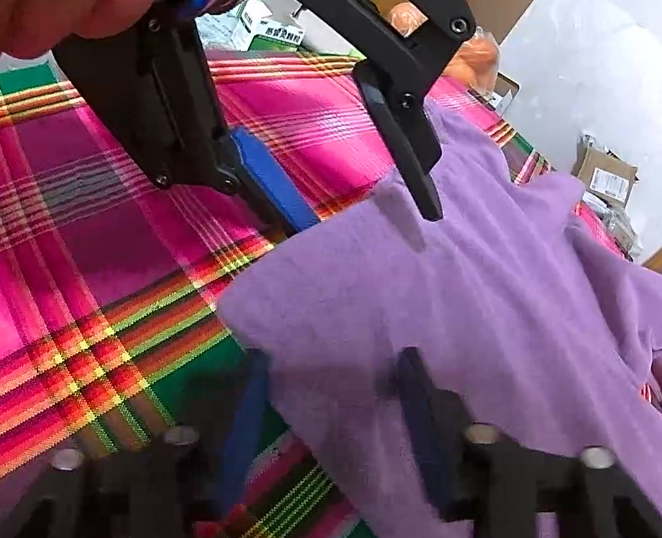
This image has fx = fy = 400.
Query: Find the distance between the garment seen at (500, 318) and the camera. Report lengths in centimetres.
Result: Approximately 17.6 cm
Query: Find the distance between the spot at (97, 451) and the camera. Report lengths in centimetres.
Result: Approximately 8.9 cm
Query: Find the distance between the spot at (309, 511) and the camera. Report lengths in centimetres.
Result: Approximately 10.7 cm
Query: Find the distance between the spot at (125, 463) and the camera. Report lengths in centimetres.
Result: Approximately 7.0 cm
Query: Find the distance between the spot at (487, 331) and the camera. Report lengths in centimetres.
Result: Approximately 16.4 cm
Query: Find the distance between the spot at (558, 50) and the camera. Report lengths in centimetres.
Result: Approximately 107.8 cm
